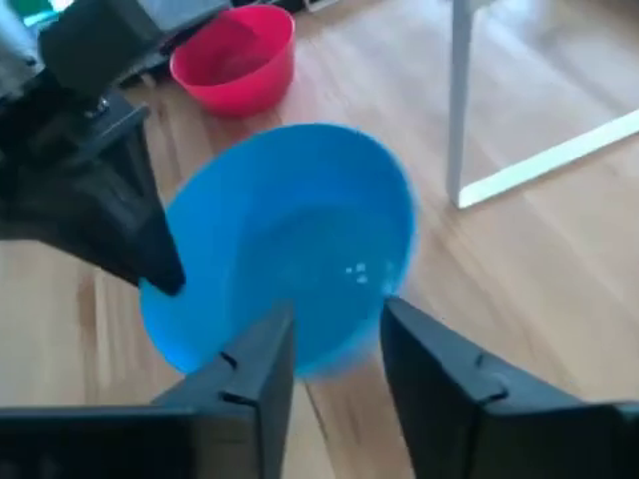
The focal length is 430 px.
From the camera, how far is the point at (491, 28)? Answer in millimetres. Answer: Approx. 391 millimetres.
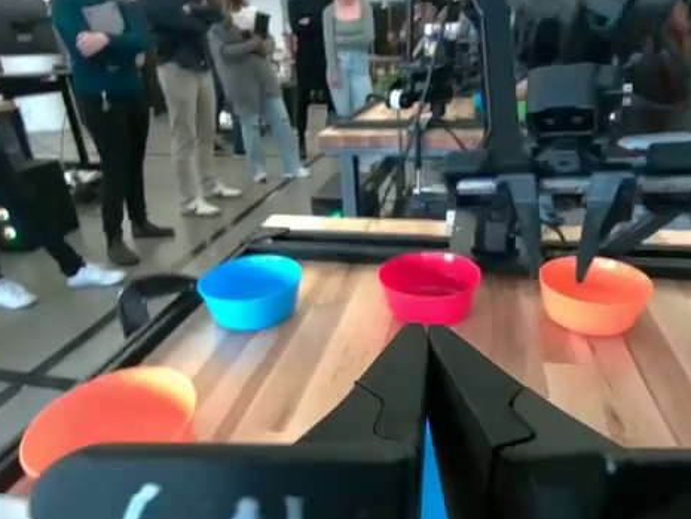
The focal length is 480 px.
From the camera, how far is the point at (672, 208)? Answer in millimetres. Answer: Approx. 339 millimetres.
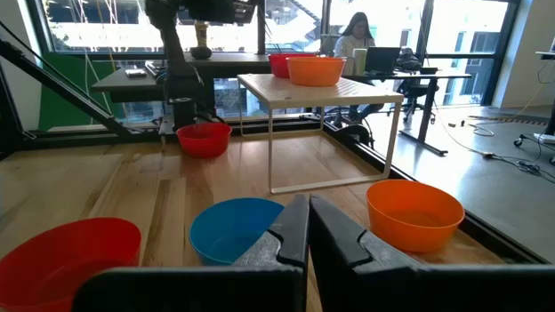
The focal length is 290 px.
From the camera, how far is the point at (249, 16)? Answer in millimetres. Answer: Approx. 537 millimetres.
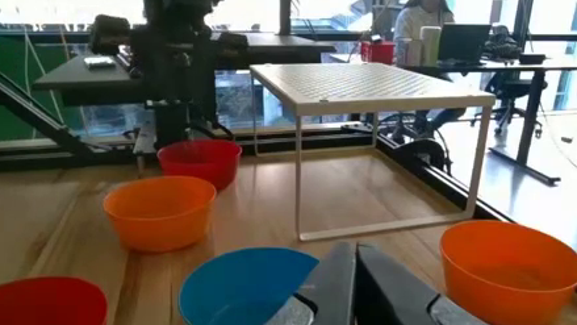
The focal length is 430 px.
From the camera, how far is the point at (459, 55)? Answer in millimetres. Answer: Approx. 2539 millimetres.
